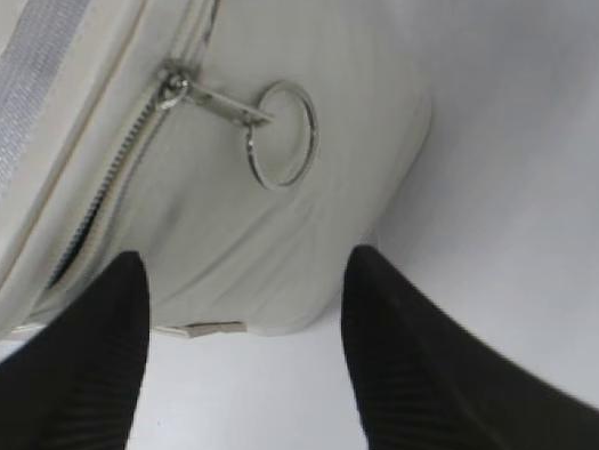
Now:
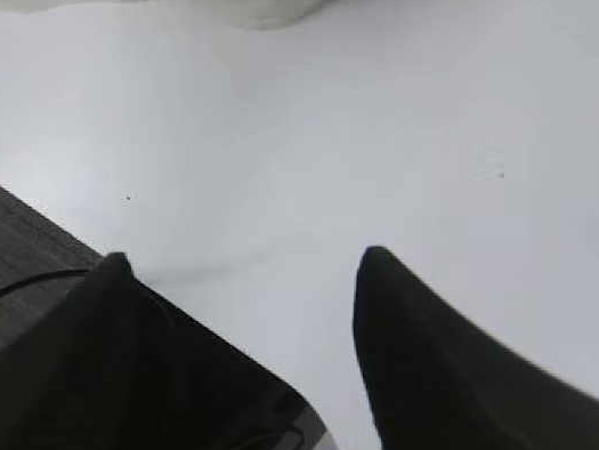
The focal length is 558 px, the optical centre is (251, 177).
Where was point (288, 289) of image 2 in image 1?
out of view
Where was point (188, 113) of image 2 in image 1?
hidden
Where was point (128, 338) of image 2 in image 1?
on the gripper
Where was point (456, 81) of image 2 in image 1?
hidden
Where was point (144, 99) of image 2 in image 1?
hidden
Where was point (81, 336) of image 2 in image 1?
on the gripper
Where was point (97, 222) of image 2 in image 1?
out of view
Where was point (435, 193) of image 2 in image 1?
out of view
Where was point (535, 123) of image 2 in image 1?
hidden
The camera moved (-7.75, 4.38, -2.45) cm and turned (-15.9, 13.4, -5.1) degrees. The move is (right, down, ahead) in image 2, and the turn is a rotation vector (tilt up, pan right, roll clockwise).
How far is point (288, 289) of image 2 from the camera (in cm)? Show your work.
In image 1: out of view, so can't triangulate
Depth by eye: about 23.0 cm
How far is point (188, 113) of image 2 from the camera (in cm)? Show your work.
In image 1: hidden, so can't triangulate
Depth by eye: about 24.5 cm
